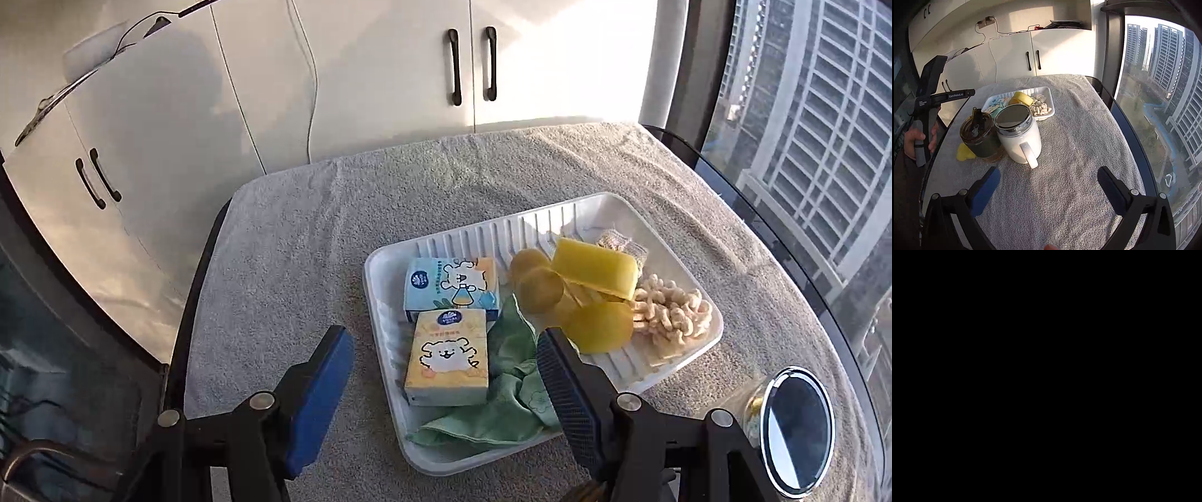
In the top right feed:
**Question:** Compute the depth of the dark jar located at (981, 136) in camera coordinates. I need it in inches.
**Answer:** 8.1 inches

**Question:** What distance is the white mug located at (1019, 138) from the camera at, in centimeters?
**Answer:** 20.9 centimeters

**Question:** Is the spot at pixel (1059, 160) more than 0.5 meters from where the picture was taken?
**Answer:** nope

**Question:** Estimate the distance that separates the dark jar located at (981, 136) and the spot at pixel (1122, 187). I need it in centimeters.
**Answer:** 23.5 centimeters

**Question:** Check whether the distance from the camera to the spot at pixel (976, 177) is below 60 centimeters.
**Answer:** yep

